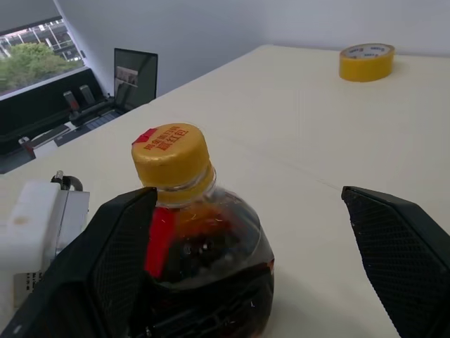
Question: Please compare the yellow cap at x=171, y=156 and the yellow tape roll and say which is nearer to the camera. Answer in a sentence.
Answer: Of the yellow cap at x=171, y=156 and the yellow tape roll, the lower depth value goes to the yellow cap.

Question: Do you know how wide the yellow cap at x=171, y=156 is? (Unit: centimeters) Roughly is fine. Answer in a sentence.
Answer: A grasp on the yellow cap at x=171, y=156 requires a jaw opening of about 3 cm.

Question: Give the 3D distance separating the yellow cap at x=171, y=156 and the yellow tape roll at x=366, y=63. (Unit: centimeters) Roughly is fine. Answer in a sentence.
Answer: The Euclidean distance from the yellow cap at x=171, y=156 to the yellow tape roll at x=366, y=63 measures 50 cm.

